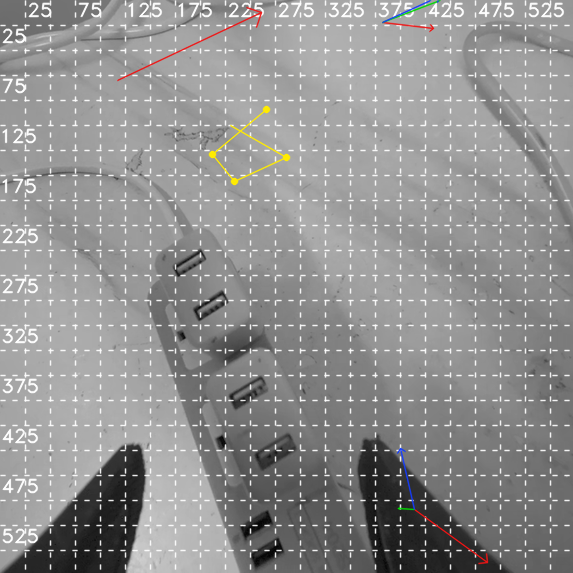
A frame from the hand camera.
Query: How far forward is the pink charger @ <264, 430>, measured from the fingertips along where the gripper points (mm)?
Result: 9 mm
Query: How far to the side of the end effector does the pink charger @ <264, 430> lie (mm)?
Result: Right: 6 mm
